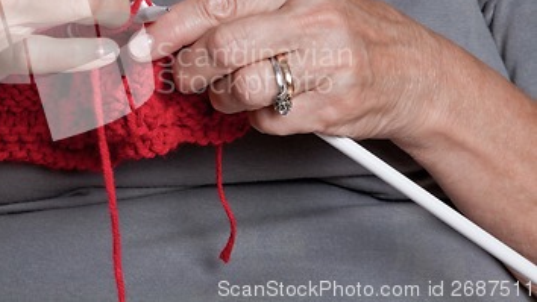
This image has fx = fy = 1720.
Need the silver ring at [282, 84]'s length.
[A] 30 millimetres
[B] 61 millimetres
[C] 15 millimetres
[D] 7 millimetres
A
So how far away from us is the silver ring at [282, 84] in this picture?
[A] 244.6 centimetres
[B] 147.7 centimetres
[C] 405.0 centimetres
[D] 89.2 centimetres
D
